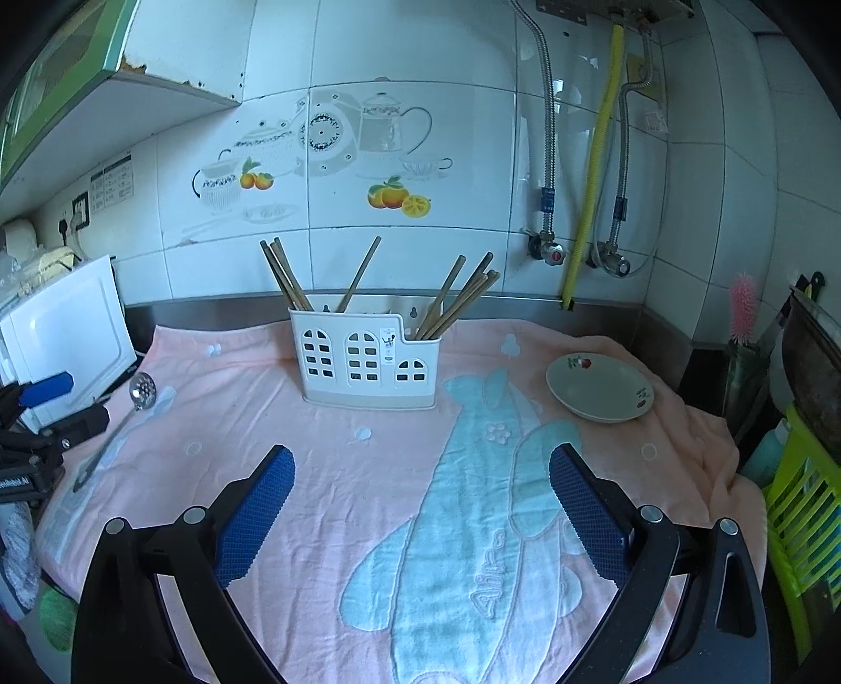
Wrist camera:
Q1. The small ceramic dish at <600, 388> would vanish from the frame earliest under a pan in which direction, right or left?
A1. Left.

Q2. Which side edge, left or right, would the small ceramic dish at <600, 388> leave the frame through if it took the shortest horizontal path out?
A2. Right.

